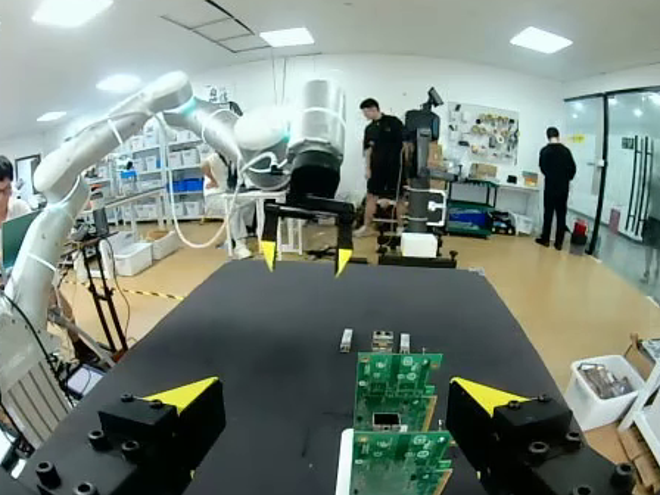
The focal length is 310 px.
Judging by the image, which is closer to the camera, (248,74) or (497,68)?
(497,68)

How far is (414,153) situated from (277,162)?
2.203m

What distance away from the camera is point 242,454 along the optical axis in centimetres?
26.9

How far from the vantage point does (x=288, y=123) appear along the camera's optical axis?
1.678 feet

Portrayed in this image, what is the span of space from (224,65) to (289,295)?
4.692m

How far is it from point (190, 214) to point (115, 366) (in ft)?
14.993

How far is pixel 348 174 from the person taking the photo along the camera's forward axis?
429.3cm

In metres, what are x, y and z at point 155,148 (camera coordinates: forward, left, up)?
(4.420, 2.910, 1.707)

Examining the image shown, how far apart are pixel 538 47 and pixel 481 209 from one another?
229.8 centimetres

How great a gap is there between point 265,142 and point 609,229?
430.4 cm

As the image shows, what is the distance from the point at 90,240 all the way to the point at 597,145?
5.109 metres

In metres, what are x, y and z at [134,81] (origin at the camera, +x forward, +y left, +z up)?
(3.713, 3.116, 2.705)

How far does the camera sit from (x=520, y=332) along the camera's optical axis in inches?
18.79

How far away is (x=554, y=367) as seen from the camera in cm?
131.6

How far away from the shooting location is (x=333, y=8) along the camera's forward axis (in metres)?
2.482

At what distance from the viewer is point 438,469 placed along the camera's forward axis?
0.503 ft

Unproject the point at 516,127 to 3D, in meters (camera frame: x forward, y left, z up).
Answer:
(3.695, -2.662, 1.818)

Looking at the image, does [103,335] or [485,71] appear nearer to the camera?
[103,335]

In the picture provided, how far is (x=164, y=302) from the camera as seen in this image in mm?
2150

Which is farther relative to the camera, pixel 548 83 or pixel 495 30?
pixel 548 83

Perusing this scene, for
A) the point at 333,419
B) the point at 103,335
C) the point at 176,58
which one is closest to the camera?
the point at 333,419

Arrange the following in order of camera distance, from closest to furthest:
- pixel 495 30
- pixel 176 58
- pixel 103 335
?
pixel 103 335 → pixel 495 30 → pixel 176 58

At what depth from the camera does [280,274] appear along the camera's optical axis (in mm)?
739
